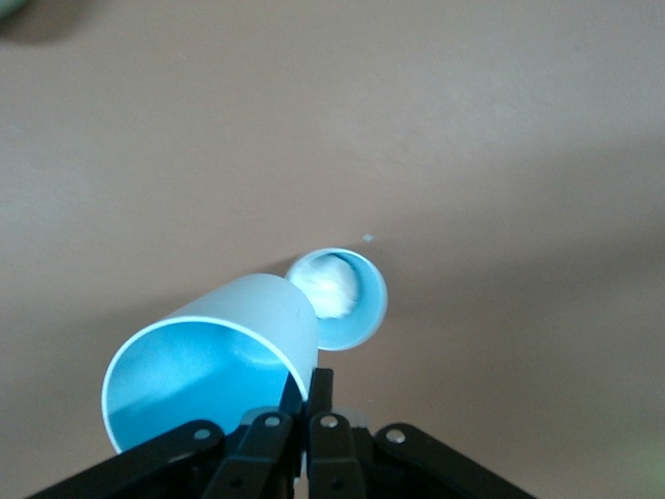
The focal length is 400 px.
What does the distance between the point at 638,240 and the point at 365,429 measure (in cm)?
43.9

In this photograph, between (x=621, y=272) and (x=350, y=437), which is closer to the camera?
(x=350, y=437)

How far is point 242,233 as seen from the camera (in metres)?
0.355

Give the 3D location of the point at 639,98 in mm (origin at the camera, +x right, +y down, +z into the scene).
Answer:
(306, -157, 403)

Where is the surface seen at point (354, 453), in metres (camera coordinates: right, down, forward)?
(0.005, 0.052, 0.104)

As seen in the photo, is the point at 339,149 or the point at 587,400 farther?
the point at 587,400

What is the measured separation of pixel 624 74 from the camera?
0.397 meters

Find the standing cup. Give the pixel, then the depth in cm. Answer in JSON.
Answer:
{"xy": [337, 296], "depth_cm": 36.0}

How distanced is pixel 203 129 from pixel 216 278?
0.128m

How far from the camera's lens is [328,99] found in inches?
13.87

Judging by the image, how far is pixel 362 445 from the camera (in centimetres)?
11.5

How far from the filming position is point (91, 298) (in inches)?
13.42

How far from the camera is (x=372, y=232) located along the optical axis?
37.5 centimetres

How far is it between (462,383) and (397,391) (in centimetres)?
7.0

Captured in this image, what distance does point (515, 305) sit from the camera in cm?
41.0

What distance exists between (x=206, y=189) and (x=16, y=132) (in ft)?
0.492

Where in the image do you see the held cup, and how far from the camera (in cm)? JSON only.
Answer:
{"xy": [213, 359], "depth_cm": 19.8}

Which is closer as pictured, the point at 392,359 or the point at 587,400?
the point at 392,359

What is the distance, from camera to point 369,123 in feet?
1.183
